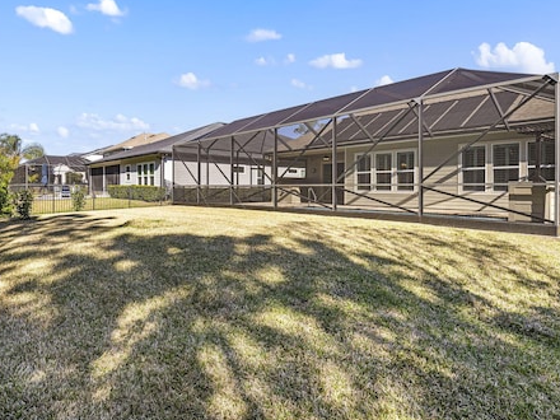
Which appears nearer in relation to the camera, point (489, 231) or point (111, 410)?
point (111, 410)

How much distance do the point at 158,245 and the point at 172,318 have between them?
300cm

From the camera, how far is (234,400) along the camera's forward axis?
226cm

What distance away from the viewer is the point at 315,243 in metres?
6.48

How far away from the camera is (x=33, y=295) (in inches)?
146

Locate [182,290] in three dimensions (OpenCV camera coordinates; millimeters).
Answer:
(-1137, 922, 4010)

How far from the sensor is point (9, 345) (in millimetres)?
2712

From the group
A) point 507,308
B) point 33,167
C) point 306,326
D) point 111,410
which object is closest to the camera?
point 111,410

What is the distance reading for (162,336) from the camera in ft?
9.77

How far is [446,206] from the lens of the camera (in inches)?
509

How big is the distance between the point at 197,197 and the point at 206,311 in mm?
13306

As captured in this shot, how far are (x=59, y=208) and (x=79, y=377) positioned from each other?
16954mm

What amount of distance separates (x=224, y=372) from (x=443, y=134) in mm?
11826

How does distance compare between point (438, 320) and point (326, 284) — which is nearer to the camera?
point (438, 320)

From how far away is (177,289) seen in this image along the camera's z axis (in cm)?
404

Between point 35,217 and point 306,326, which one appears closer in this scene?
point 306,326

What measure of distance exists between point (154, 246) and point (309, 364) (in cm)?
408

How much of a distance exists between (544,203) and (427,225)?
7.59ft

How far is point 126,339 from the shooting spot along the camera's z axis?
2910mm

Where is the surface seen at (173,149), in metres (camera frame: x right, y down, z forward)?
(-5.53, -3.11, 17.53)

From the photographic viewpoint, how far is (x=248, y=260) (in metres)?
5.25

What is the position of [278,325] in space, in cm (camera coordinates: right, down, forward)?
(-4, 104, 330)

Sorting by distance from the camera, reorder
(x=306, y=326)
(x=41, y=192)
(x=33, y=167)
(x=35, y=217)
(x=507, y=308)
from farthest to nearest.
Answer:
(x=33, y=167) → (x=41, y=192) → (x=35, y=217) → (x=507, y=308) → (x=306, y=326)
